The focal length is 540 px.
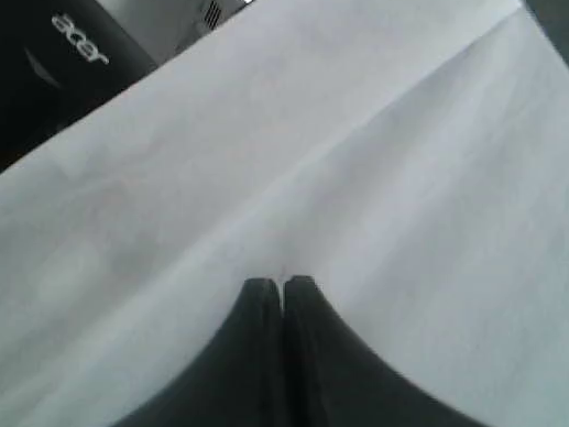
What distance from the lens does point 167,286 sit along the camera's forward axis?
671 mm

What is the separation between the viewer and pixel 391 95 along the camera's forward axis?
787 millimetres

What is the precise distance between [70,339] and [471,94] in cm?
66.2

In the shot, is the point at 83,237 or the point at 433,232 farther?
the point at 433,232

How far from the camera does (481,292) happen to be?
833 millimetres

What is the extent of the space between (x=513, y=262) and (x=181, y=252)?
515mm

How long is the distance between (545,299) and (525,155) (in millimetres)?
228

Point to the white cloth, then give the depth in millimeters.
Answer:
[369, 154], 782 millimeters

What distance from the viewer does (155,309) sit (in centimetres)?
67.0

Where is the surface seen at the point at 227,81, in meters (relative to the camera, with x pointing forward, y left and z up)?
(0.685, 0.073, 0.168)

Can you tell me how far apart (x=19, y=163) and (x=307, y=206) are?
0.36 meters

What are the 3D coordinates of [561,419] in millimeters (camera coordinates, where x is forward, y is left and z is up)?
(854, -424, -315)

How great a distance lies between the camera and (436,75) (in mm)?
818

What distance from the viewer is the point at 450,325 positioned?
81.7cm

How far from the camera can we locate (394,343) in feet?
2.60

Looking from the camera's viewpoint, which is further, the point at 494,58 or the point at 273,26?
the point at 494,58

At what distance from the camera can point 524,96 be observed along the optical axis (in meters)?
0.88
